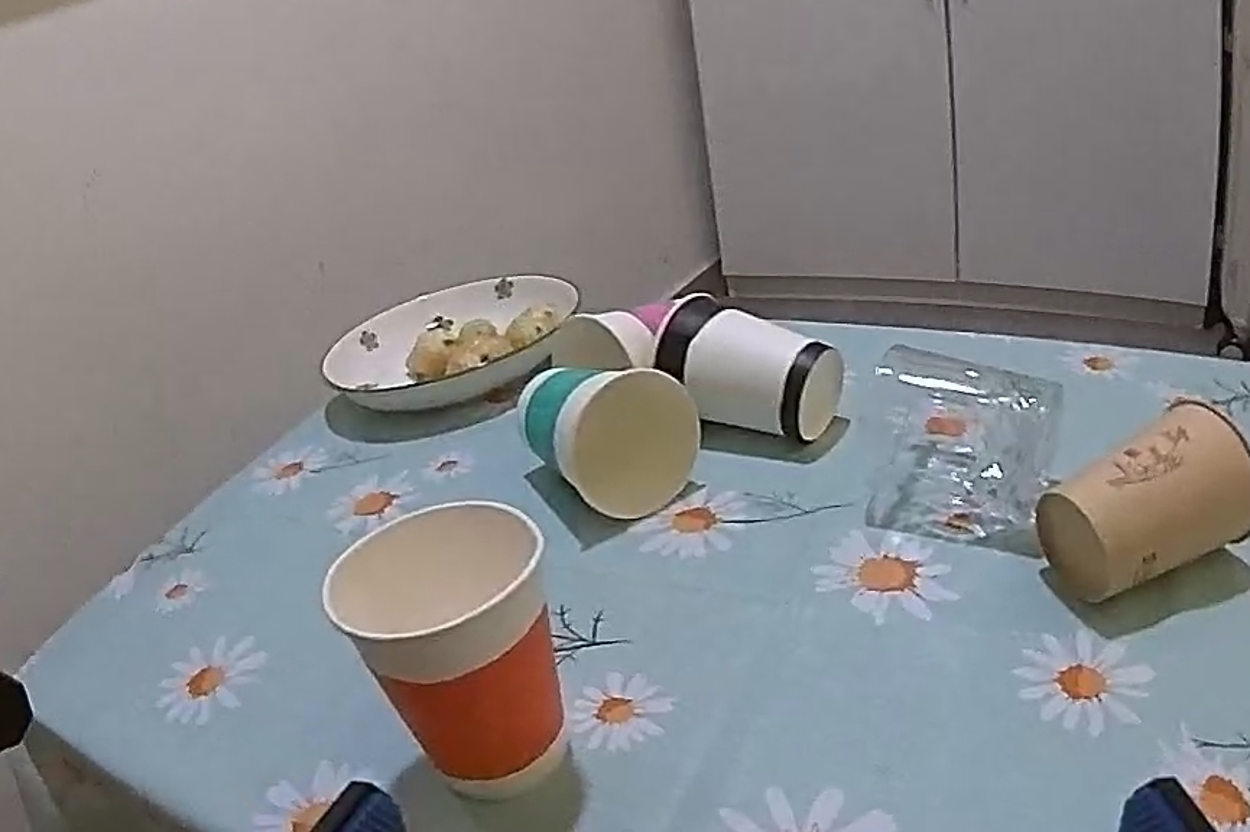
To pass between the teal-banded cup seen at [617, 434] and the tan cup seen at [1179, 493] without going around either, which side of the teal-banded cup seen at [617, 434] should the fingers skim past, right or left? right
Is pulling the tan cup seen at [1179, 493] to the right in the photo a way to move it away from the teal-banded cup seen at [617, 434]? yes
